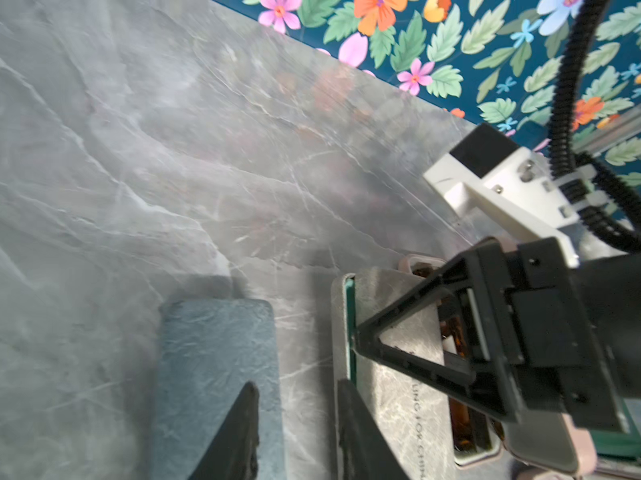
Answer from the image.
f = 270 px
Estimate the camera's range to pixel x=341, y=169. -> 30.3 cm
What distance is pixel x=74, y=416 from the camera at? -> 13.3 cm
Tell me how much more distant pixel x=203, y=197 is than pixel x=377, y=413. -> 5.2 cm
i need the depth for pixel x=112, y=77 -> 21.8 cm
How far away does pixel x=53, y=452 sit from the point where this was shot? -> 12.5 cm
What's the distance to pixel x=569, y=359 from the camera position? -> 10.4 cm
